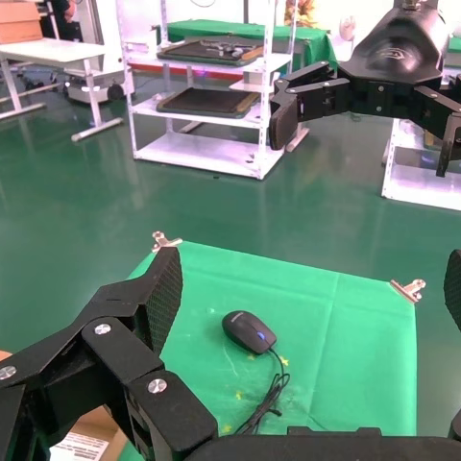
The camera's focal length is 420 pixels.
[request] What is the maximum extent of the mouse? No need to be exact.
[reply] 0.10 meters.
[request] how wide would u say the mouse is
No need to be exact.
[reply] 0.06 meters.
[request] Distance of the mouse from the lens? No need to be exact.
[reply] 0.73 meters.
